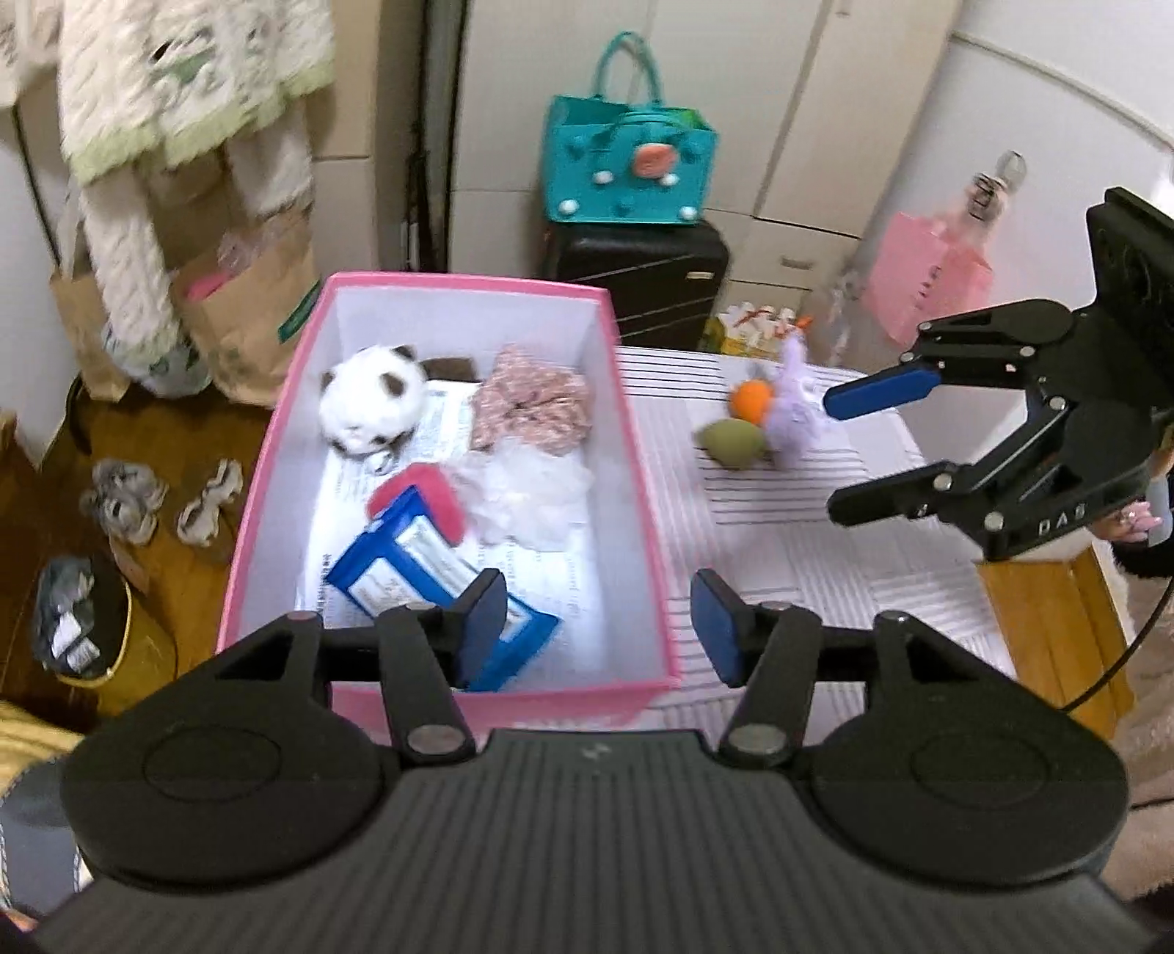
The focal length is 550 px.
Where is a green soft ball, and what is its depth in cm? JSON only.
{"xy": [735, 442], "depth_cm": 42.8}
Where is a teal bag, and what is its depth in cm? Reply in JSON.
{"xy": [613, 160], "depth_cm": 80.9}
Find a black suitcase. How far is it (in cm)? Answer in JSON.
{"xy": [662, 276], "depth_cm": 95.9}
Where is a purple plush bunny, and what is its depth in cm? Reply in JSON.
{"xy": [797, 415], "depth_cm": 43.7}
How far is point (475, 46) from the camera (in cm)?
73.7
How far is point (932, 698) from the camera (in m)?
0.060
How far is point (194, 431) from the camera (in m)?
1.054
